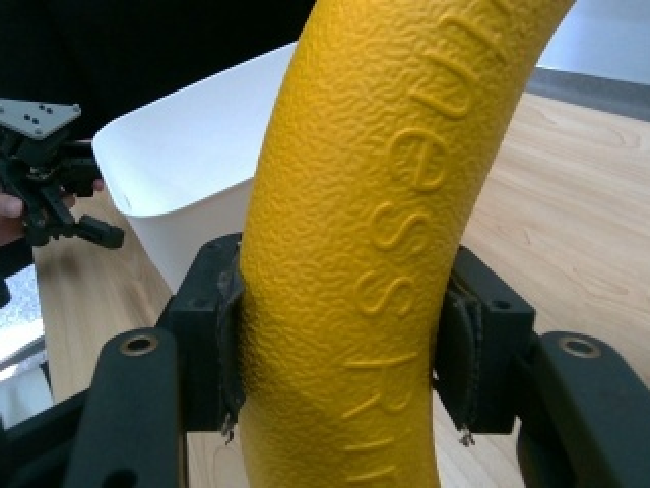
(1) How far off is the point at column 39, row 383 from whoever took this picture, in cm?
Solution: 45
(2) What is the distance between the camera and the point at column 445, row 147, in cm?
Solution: 7
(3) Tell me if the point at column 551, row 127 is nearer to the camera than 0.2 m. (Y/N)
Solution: N
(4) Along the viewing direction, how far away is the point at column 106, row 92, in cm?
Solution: 119
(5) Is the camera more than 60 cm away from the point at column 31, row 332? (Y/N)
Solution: Y
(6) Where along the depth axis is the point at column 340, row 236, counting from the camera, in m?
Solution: 0.07
